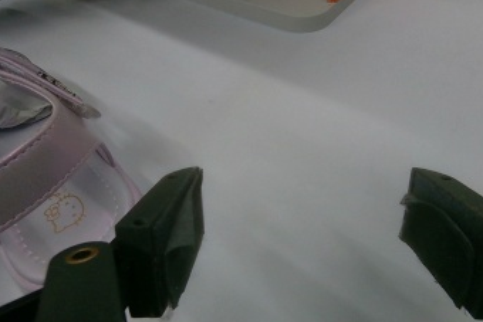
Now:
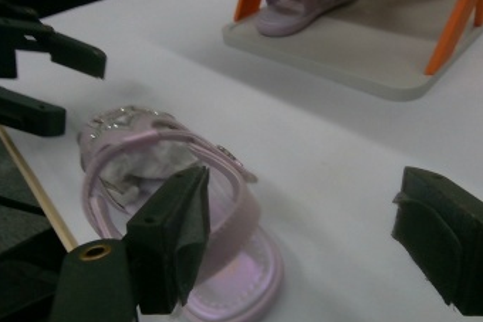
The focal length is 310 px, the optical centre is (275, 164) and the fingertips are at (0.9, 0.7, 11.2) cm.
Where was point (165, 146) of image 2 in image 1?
out of view
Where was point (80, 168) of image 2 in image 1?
out of view
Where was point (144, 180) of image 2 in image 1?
out of view
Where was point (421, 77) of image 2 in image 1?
[323, 4]
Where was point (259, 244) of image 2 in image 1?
[114, 190]
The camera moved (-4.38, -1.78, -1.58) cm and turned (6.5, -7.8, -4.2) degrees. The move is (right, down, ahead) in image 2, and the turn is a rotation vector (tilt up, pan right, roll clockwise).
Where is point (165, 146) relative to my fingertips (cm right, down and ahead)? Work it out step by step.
Same point in image 1: out of view, so can't triangulate
Depth by eye ≈ 17.4 cm
Right of the camera = (x - centre x) × depth / focal length = (165 - 275) × 17.4 / 310 = -6.2 cm
Down from the camera = (y - centre y) × depth / focal length = (146 - 164) × 17.4 / 310 = -1.0 cm
Offset = (right, down, depth) - fingertips = (-6.2, -1.0, 17.4) - (0.9, 0.7, 11.2) = (-7.1, -1.7, 6.2) cm
Would the fingertips close on that exact spot? no
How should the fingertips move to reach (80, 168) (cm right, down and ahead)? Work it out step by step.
Same point in image 1: out of view, so can't triangulate
Depth by eye ≈ 23.5 cm
Right of the camera = (x - centre x) × depth / focal length = (80 - 275) × 23.5 / 310 = -14.8 cm
Down from the camera = (y - centre y) × depth / focal length = (168 - 164) × 23.5 / 310 = 0.3 cm
Offset = (right, down, depth) - fingertips = (-14.8, 0.3, 23.5) - (0.9, 0.7, 11.2) = (-15.7, -0.4, 12.3) cm
Would the fingertips close on that exact spot? no
